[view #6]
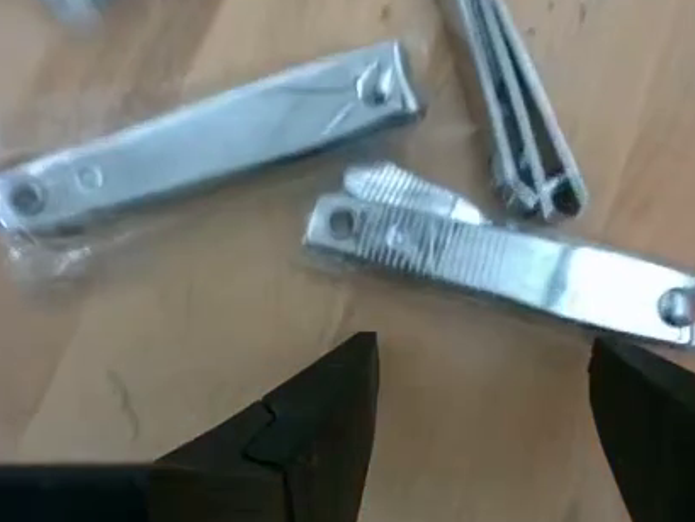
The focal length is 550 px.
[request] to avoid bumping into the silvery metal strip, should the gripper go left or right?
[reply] Right.
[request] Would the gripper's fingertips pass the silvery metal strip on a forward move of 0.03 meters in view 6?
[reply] Yes.
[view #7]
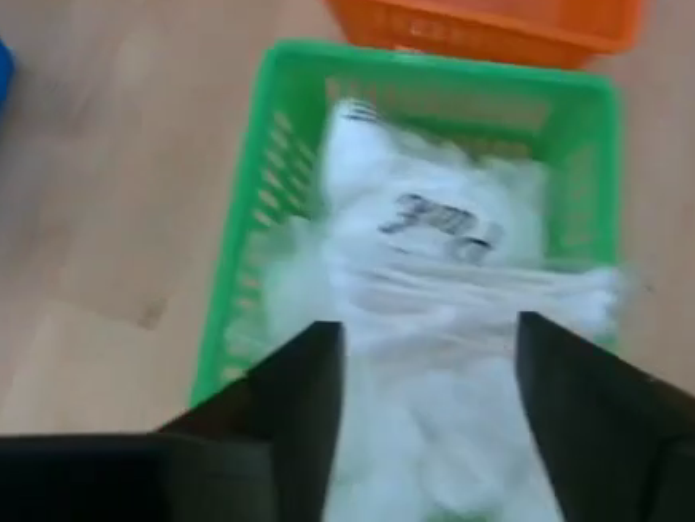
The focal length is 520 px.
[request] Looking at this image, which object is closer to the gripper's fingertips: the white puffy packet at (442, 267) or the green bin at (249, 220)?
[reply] The white puffy packet.
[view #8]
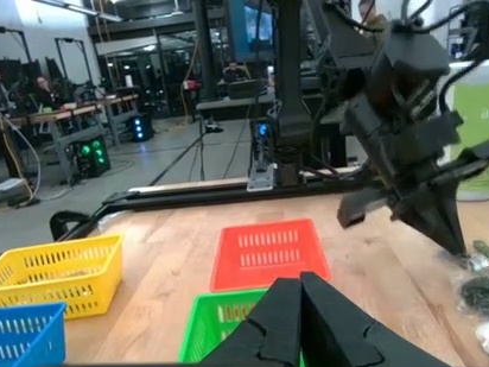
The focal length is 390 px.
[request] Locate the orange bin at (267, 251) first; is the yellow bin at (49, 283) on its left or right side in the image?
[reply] Left.
